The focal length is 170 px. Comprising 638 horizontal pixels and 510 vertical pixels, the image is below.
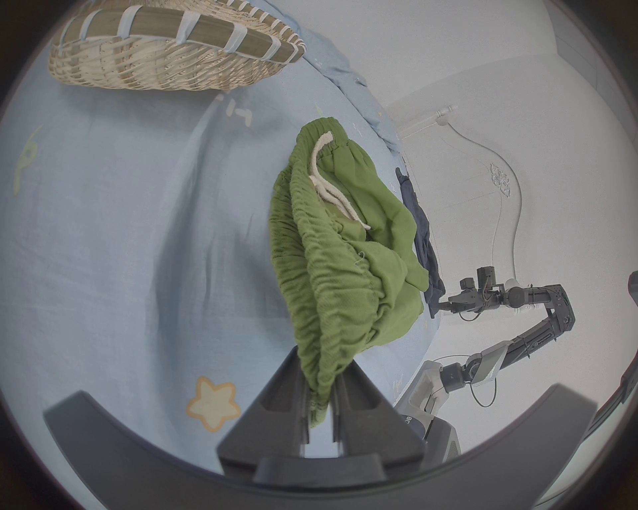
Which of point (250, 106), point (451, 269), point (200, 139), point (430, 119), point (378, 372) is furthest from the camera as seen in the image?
point (430, 119)

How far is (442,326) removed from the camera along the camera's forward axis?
0.758 metres

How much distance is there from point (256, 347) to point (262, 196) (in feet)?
0.396

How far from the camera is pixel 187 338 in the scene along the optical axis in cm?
7.8

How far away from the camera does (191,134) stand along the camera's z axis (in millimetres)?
98

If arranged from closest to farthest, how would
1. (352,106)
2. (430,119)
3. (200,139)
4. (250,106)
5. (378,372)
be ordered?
(200,139) < (250,106) < (378,372) < (352,106) < (430,119)

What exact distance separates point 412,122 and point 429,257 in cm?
116.8

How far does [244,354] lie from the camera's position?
100 mm

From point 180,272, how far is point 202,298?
21 mm

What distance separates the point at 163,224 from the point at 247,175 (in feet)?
0.260

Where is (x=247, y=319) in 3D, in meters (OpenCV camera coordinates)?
(-0.049, 0.044, 0.109)

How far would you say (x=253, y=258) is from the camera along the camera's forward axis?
0.125 m

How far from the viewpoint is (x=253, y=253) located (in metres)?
0.125

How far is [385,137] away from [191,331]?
96.2 cm

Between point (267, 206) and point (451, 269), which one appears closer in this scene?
point (267, 206)

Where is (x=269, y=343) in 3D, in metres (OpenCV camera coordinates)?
(-0.037, 0.065, 0.116)

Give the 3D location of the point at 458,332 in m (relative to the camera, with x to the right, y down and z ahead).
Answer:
(0.710, 0.394, 0.681)

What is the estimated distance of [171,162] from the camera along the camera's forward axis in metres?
0.087

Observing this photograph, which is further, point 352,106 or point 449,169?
point 449,169

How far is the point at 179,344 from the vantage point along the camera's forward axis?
0.242 ft

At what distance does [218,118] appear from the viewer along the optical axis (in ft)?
0.380

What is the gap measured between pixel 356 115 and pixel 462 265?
2.937 ft
